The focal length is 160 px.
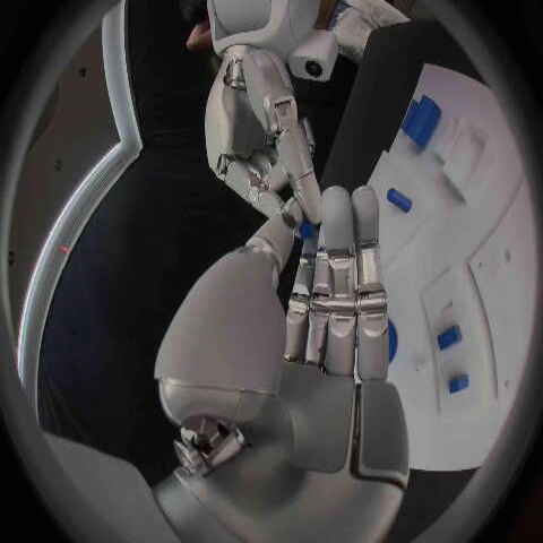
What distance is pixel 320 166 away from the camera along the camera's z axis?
1045 millimetres

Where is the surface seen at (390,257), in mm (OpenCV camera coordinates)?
(184, -18, 200)

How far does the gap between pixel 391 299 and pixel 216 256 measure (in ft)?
2.51

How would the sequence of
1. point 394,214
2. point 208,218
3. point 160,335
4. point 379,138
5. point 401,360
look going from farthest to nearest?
point 208,218 → point 160,335 → point 379,138 → point 394,214 → point 401,360

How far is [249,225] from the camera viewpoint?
877 mm

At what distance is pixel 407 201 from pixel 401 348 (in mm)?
160

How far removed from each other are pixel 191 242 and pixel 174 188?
47.8 centimetres

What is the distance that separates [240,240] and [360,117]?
710mm

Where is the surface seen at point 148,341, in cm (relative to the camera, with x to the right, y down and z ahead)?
(-65.1, 29.0, 61.9)

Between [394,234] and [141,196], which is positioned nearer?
[394,234]

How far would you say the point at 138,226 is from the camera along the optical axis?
0.78m

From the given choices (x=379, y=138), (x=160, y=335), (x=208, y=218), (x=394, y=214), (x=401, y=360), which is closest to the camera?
(x=401, y=360)

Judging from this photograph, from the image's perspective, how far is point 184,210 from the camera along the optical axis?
87.6cm

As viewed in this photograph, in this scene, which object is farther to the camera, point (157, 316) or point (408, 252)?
point (157, 316)

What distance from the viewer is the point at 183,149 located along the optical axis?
1145mm

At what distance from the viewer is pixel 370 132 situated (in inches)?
11.02

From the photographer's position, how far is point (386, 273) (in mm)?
211

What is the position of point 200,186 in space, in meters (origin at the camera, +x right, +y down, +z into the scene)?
(-0.519, -0.491, 0.970)

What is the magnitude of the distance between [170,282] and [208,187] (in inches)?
23.58

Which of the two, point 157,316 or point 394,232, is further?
point 157,316

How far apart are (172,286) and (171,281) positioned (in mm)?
24

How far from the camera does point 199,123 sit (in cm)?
98.8

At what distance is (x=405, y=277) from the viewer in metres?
0.17
